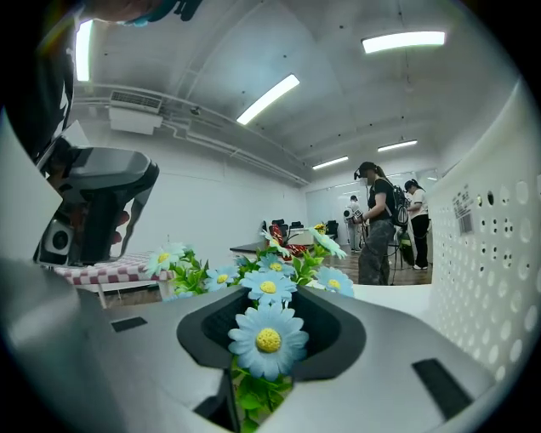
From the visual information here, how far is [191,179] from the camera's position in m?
2.46

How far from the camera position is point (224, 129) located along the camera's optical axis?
2609 mm

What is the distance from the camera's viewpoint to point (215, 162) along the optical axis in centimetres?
289.8

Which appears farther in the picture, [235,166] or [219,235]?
[235,166]

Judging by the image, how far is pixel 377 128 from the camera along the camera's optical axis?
9.214 feet

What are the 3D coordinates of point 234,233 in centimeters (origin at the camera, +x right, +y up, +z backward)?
(-90.8, -42.6, -311.6)

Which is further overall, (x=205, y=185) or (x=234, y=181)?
(x=234, y=181)

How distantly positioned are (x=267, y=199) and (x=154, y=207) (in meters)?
3.05

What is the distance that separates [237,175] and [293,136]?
2260 millimetres

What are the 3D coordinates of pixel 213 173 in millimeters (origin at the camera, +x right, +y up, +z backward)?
(-1378, 1026, -2843)

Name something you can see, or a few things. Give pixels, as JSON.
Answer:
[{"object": "basket", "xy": [492, 281]}, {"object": "flowers", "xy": [269, 340]}]

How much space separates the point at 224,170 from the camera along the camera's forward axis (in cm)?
308.1

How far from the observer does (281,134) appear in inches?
143.00

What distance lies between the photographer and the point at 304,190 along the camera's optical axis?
578.8 cm

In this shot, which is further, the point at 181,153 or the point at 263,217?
the point at 263,217

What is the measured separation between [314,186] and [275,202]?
2293mm

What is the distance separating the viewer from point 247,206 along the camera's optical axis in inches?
138.29

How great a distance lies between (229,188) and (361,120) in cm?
427.6
